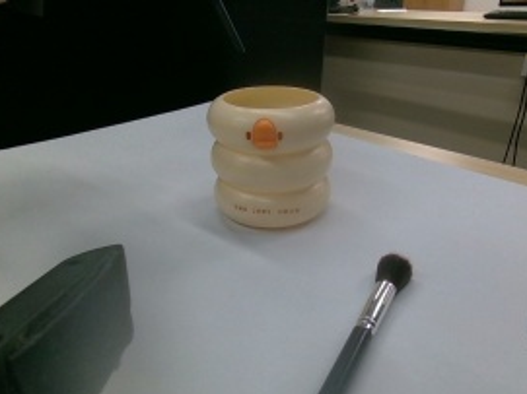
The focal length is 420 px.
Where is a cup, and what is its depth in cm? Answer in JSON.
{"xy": [269, 121], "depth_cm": 30.0}
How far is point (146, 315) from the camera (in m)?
0.263
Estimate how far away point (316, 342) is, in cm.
24.3
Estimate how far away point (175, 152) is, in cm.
51.3
